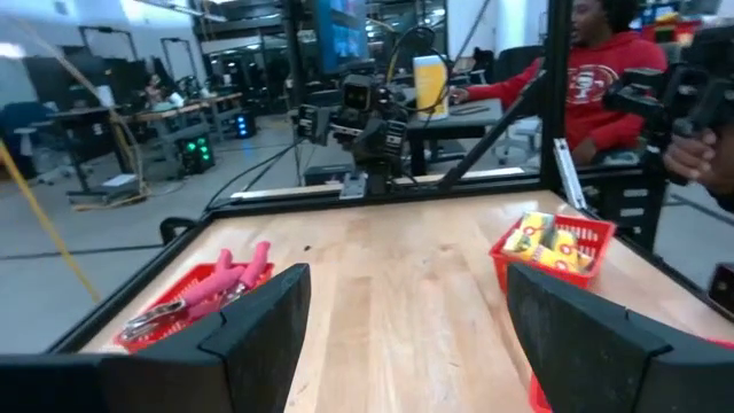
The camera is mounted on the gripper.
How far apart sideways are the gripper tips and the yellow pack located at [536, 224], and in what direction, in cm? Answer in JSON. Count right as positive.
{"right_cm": 19.5}
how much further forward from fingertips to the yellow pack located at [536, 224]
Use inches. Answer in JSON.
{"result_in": 13.1}
